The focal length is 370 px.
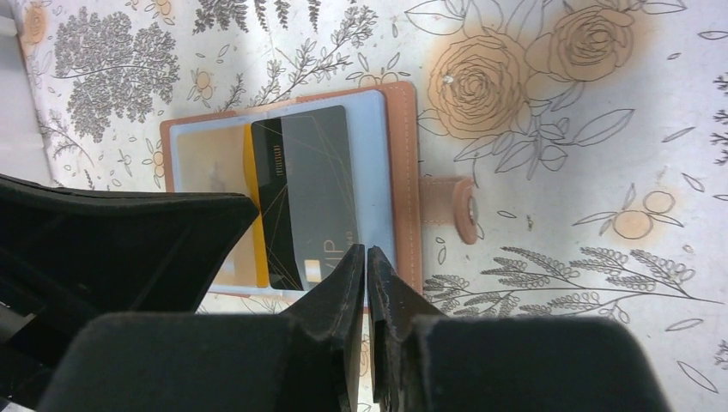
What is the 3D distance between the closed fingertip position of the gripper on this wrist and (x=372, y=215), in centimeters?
2.3

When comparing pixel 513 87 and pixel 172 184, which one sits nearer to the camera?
pixel 513 87

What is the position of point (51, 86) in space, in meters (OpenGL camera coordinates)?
(-0.239, 0.094, -0.278)

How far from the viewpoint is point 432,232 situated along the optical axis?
0.539 feet

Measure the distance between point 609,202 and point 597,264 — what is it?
0.94 inches

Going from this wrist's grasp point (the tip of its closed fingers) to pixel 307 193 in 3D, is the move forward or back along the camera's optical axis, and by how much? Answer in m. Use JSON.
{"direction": "forward", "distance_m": 0.027}

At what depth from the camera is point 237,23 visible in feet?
0.650

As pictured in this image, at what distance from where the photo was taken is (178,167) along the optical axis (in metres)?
0.211

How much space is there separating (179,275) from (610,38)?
7.51 inches

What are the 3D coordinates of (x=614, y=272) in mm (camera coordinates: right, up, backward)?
(92, -23, -137)

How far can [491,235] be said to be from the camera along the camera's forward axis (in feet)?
0.505

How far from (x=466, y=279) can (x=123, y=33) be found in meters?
0.259

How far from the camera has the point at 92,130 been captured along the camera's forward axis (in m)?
0.262

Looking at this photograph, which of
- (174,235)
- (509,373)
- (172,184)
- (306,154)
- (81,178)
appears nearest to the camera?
(509,373)

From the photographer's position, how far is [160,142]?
23.2cm

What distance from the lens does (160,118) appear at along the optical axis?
0.230m

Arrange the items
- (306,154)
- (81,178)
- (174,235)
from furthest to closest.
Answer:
(81,178)
(306,154)
(174,235)

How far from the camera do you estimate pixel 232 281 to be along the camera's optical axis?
204 millimetres

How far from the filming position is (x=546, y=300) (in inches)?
5.81

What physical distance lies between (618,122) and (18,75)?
397mm

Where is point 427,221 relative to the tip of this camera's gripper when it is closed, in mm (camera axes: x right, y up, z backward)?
(27, 13, -16)

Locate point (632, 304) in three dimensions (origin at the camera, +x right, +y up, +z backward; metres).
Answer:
(0.097, -0.035, -0.135)

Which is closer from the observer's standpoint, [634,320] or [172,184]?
[634,320]

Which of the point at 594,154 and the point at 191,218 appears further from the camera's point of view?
the point at 191,218

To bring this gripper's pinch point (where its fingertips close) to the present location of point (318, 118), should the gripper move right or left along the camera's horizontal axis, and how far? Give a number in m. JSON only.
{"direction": "left", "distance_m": 0.021}

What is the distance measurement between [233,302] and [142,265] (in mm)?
77

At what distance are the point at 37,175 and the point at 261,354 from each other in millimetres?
347
